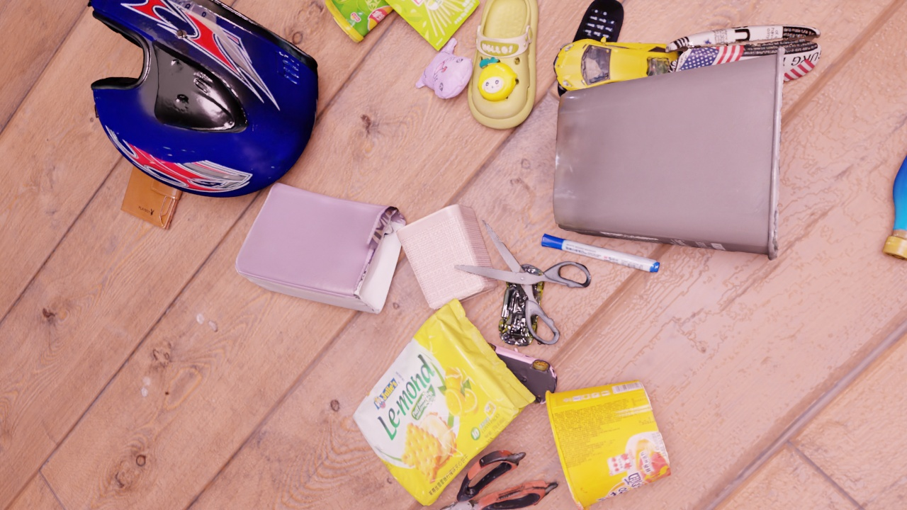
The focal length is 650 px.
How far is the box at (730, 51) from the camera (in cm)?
72.7
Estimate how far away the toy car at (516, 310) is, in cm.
82.6
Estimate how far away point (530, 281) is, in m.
0.78
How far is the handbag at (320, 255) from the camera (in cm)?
88.9
